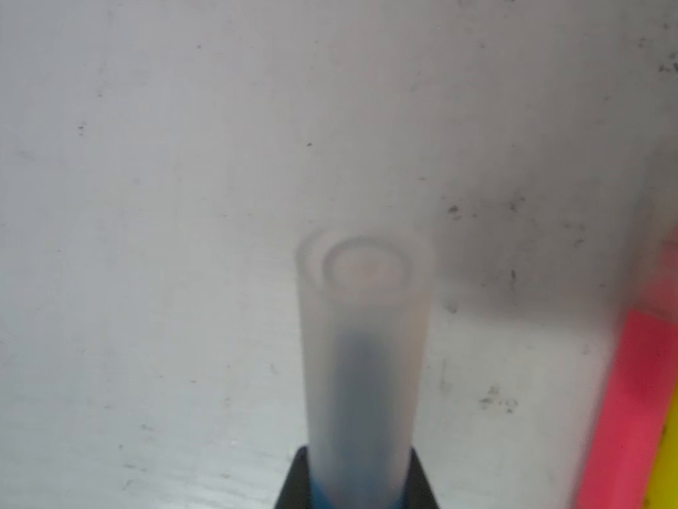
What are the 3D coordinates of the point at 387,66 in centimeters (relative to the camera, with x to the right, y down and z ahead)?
(1.6, -5.7, 13.7)

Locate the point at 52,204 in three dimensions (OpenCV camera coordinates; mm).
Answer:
(-107, -18, 168)

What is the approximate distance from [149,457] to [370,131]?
0.13 meters

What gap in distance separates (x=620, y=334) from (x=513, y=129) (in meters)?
0.07

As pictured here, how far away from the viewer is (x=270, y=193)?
0.15 m

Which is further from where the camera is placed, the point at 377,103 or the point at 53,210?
the point at 53,210

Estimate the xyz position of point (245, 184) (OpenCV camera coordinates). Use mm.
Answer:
(-32, -23, 151)

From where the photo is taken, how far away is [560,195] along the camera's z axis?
129 millimetres

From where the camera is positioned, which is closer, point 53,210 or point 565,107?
point 565,107

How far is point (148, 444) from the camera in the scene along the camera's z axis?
0.17 meters

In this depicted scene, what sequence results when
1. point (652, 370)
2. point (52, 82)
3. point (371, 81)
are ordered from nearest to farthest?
point (652, 370) → point (371, 81) → point (52, 82)

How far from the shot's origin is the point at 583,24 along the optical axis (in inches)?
4.87

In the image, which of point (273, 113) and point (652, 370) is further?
point (273, 113)

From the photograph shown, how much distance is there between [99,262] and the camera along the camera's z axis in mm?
165

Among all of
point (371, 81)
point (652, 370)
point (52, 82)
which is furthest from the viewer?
point (52, 82)

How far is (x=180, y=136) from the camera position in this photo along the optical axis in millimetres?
155

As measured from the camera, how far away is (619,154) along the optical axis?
124mm

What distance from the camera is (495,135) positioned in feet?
0.43

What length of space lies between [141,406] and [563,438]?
0.14m

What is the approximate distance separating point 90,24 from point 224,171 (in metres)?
0.07

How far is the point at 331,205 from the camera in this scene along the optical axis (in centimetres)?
14.5

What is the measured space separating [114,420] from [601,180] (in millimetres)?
181

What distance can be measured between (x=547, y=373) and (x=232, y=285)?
0.10m
